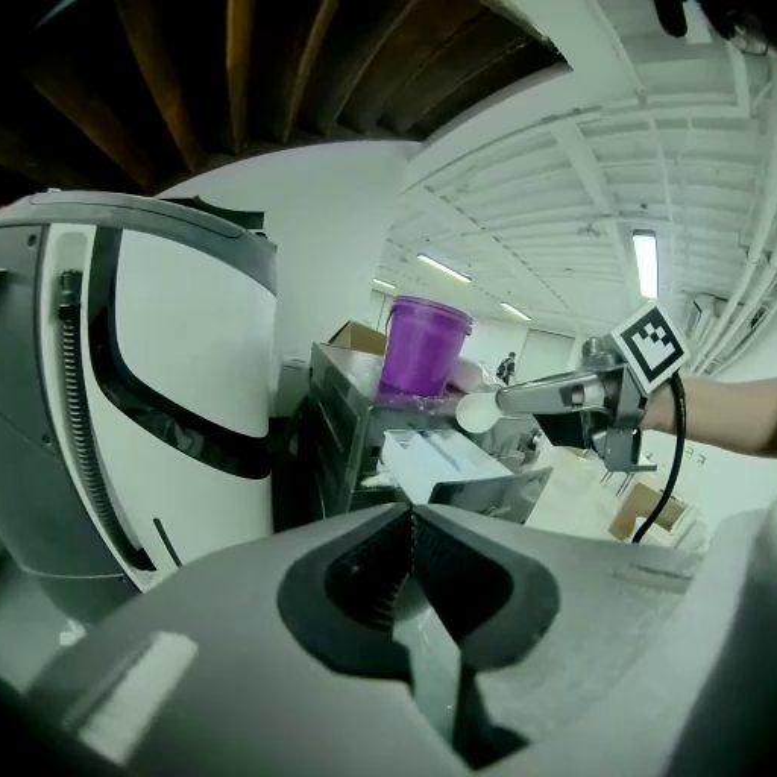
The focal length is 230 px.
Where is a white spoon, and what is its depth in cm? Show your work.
Pixel: (477, 412)
Endpoints: (470, 393), (484, 431)
Apparent size = sqrt((484 - 470)^2 + (431 - 393)^2) = 40 px
True size: about 4.8 cm
Depth = focal length * true size / apparent size = 230 * 4.8 / 40 = 27.6 cm
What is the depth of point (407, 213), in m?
2.621
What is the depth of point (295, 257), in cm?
123.4
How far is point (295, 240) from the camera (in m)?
1.188
